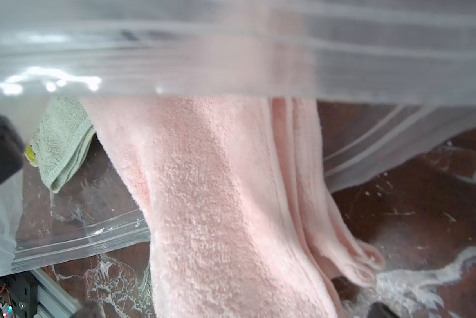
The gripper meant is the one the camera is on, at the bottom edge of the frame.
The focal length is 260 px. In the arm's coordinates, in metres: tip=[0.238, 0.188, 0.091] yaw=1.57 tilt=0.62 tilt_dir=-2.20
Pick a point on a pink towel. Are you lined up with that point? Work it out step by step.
Pink towel: pixel (218, 161)
Going straight down, the gripper lands at: (278, 261)
Gap right in the image ≈ -0.039 m
Gap up in the image ≈ 0.045 m
Image right, in the arm's axes = (cos(yaw), sin(yaw)) = (cos(1.57), sin(1.57)) = (0.001, 1.000)
Image up, in the arm's axes = (-sin(yaw), cos(yaw)) = (-1.000, 0.001)
Move = gap right × image right + gap up × image up = -0.039 × (0.001, 1.000) + 0.045 × (-1.000, 0.001) = (-0.045, -0.039) m
Goal = tip + move = (0.238, 0.188) + (-0.045, -0.039) = (0.193, 0.149) m
Distance to move = √((-0.045)² + (-0.039)²) = 0.060 m
Lined up (within 0.02 m)? 0.060 ≥ 0.02, so no
